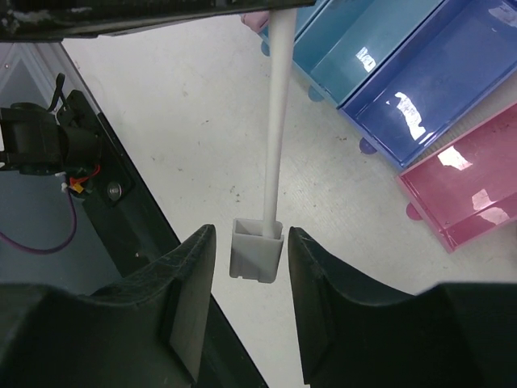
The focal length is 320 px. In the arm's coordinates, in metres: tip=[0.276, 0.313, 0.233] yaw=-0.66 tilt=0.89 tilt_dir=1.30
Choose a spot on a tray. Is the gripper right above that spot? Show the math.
Tray: at (460, 54)
Where the gripper would land: (250, 232)
Error right in the image: about 0.111 m
Error up in the image: about 0.139 m
Image right, in the arm's axes = (cos(yaw), sin(yaw)) = (cos(-0.66), sin(-0.66)) = (0.790, -0.613)
Image up, in the arm's axes = (-sin(yaw), cos(yaw)) = (0.613, 0.790)
Move = error right * image right + error up * image up = 0.111 * (0.790, -0.613) + 0.139 * (0.613, 0.790) = (0.173, 0.042) m
Goal = tip + move = (0.276, 0.313) + (0.173, 0.042) = (0.449, 0.355) m
Length of the move = sqrt(0.173^2 + 0.042^2) = 0.178 m
Lined up (within 0.02 m)? 0.178 >= 0.02, so no
